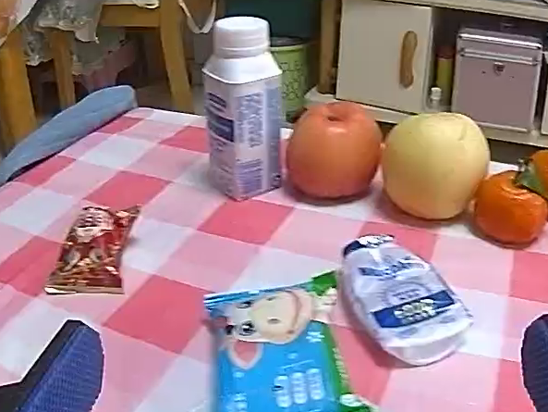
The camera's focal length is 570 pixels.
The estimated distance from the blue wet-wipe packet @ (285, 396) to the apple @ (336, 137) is 23 centimetres.
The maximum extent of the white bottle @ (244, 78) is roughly 14 centimetres.
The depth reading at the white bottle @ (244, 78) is 40 centimetres.
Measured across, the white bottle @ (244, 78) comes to 6 centimetres.
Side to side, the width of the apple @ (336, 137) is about 7 centimetres.
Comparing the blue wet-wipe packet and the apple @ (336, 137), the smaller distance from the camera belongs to the blue wet-wipe packet.
